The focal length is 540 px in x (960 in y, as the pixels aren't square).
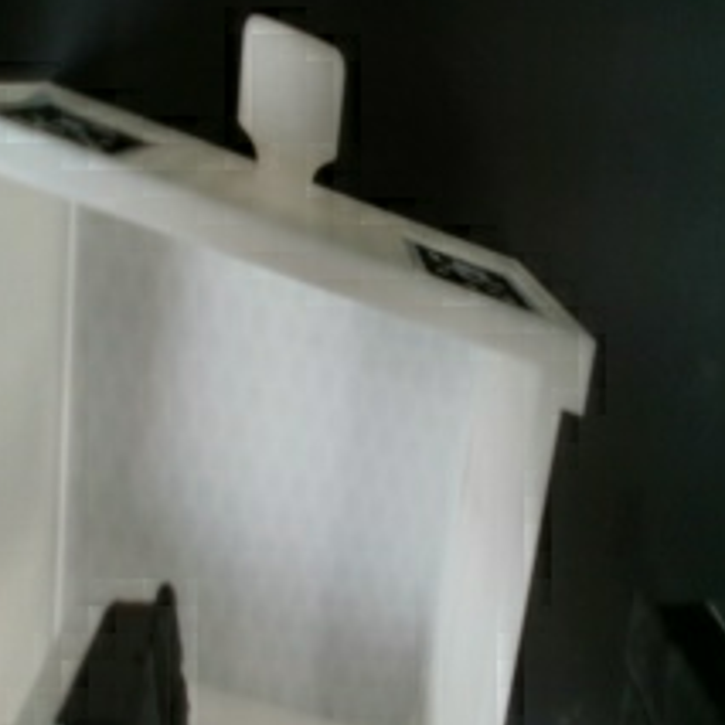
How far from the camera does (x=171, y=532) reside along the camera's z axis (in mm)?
139

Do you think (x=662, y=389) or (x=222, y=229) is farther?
(x=662, y=389)

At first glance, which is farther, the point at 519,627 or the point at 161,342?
the point at 161,342

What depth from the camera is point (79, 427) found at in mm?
134

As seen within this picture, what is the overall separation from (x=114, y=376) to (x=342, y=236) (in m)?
0.070

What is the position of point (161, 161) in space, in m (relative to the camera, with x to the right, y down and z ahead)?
(-0.035, -0.020, 0.095)

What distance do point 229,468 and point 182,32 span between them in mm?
59

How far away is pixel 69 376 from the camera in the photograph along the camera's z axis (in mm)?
132

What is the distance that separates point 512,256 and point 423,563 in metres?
0.050

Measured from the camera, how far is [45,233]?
4.68 inches

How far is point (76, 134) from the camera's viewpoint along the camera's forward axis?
3.60 inches

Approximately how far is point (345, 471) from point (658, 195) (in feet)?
0.282

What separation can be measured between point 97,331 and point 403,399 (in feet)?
0.246

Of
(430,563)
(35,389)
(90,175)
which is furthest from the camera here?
(430,563)

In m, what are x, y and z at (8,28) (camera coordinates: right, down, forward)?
(-0.079, -0.042, 0.120)

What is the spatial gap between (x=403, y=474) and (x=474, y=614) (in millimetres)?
28

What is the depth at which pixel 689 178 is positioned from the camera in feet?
0.429

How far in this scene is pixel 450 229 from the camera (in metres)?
0.131

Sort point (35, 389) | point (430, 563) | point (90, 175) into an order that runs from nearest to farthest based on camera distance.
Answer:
point (90, 175), point (35, 389), point (430, 563)

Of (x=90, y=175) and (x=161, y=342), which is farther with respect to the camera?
(x=161, y=342)

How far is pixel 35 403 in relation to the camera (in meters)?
0.123

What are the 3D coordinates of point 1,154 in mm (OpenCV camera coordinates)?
(-55, -18, 82)

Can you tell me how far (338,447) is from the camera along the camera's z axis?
0.137 m
